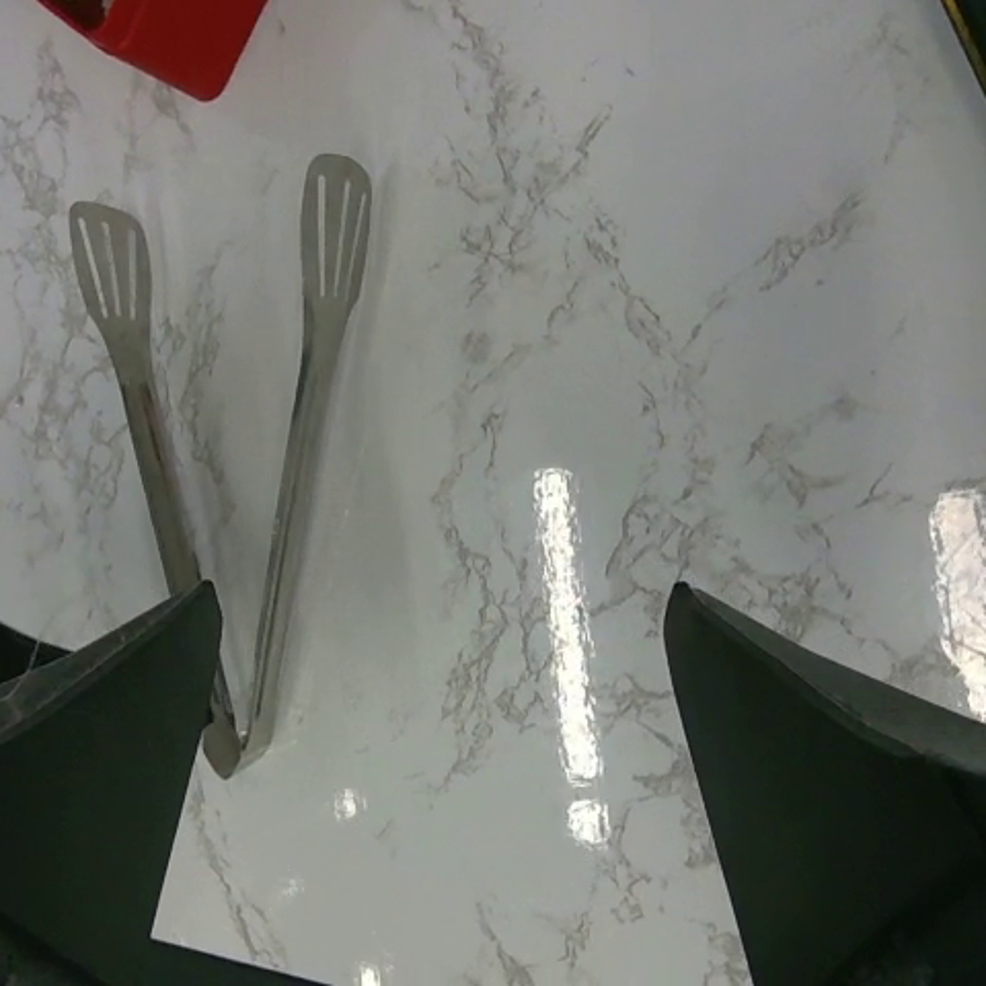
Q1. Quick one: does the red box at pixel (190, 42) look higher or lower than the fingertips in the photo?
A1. Higher.

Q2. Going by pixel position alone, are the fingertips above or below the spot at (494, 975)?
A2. Above.

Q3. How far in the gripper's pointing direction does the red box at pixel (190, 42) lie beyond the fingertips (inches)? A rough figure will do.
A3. 11 in.

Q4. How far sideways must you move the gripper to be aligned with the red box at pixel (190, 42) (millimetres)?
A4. Left 106 mm.

